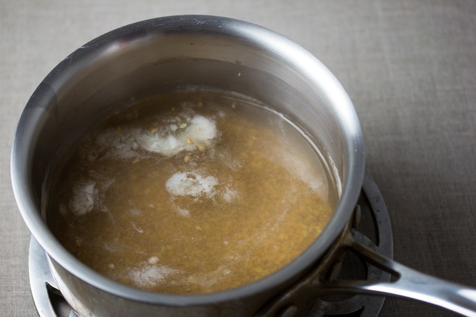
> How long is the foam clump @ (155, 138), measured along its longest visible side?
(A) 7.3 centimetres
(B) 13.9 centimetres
A
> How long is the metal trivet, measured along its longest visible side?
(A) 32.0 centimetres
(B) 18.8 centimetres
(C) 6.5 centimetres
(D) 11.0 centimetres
B
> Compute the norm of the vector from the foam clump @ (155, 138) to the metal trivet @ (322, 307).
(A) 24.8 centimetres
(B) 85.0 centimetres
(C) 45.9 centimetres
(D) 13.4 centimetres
D
